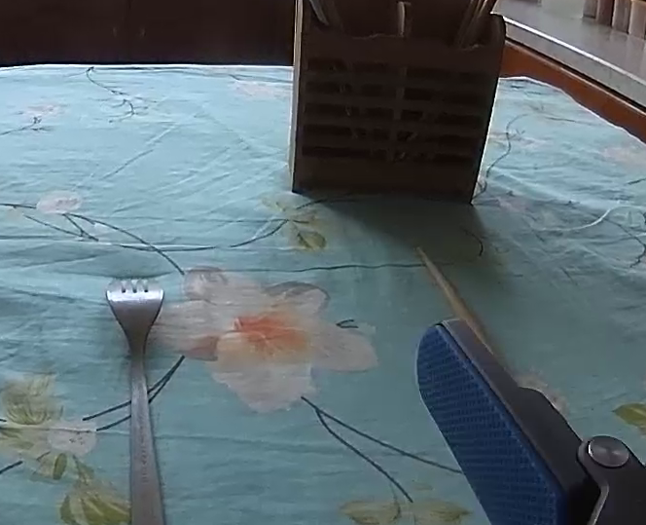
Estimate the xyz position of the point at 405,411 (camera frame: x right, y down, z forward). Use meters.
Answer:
(0.036, 0.061, 0.245)

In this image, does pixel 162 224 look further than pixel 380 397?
Yes

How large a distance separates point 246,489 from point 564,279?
0.765ft

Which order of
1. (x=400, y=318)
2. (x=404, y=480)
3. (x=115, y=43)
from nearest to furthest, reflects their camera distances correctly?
1. (x=404, y=480)
2. (x=400, y=318)
3. (x=115, y=43)

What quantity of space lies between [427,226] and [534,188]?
137mm

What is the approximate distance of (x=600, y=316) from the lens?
311 mm

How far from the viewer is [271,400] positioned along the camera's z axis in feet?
0.811

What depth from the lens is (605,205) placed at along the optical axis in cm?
46.1

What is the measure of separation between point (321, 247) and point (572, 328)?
157mm

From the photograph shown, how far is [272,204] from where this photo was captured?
16.13 inches

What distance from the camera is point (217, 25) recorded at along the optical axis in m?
1.446

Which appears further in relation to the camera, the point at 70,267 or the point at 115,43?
the point at 115,43

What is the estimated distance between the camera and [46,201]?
0.372 m

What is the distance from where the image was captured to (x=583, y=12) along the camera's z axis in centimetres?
134.9

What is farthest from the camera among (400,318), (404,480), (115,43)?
(115,43)

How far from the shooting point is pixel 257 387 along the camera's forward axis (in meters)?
0.255

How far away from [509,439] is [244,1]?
152.2 cm

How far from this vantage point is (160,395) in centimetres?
24.3

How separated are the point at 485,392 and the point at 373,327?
0.201 metres

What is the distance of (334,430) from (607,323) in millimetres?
167

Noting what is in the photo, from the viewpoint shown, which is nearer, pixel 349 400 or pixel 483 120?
pixel 349 400

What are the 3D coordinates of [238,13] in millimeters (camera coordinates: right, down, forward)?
(-199, -630, 1443)

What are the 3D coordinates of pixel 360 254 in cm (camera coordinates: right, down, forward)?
(2.3, -0.4, 36.5)
